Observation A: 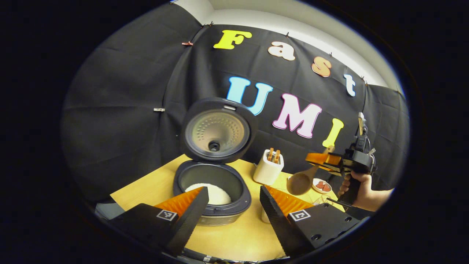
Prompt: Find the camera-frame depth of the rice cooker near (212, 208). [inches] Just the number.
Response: 9.1

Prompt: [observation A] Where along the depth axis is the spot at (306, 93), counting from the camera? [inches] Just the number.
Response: 28.9

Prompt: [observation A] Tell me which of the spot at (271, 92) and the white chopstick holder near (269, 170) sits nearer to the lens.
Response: white chopstick holder near (269, 170)

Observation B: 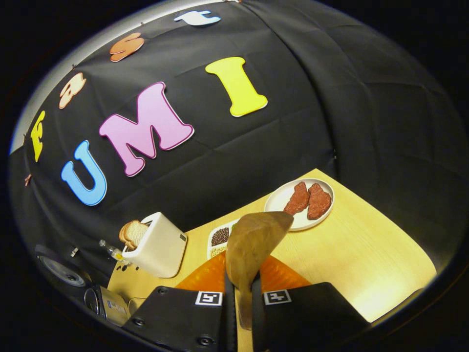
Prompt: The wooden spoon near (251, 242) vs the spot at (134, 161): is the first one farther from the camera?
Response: No.

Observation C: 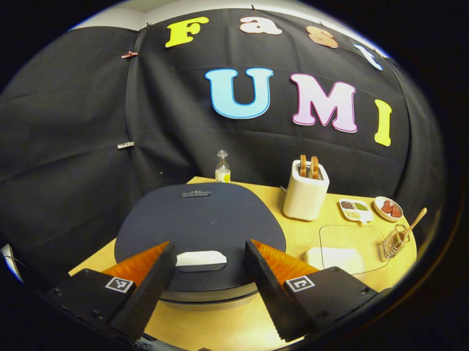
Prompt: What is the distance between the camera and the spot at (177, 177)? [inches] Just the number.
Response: 33.8

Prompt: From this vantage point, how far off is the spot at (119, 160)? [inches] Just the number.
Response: 27.5

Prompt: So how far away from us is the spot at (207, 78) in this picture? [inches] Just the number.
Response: 25.6

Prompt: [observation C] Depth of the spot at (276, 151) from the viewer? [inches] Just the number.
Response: 28.7

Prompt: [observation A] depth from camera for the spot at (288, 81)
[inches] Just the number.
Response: 29.2

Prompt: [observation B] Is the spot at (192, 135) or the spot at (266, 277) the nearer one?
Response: spot at (266, 277)

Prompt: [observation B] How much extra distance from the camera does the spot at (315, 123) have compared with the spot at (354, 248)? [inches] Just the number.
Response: 17.1

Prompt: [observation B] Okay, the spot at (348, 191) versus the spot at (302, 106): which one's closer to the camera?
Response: spot at (348, 191)

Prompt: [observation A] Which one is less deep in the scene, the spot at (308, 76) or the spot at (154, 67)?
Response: spot at (154, 67)

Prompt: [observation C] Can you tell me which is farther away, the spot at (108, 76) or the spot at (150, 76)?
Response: spot at (150, 76)

